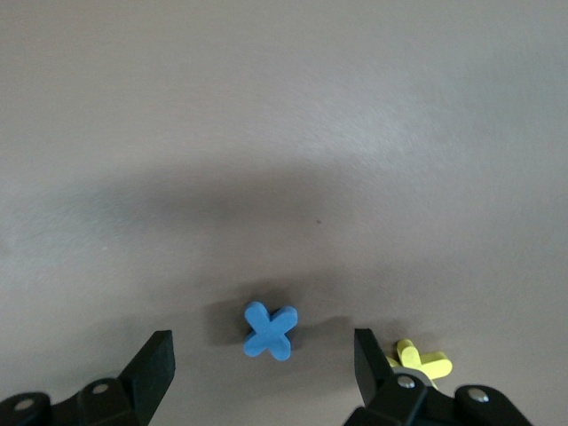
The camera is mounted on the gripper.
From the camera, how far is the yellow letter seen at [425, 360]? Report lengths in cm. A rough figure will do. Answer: 16 cm.
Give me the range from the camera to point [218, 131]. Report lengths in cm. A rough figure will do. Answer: 15 cm.
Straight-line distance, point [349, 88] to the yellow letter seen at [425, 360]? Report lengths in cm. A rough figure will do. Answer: 13 cm.
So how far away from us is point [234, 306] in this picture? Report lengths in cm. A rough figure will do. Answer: 16 cm.
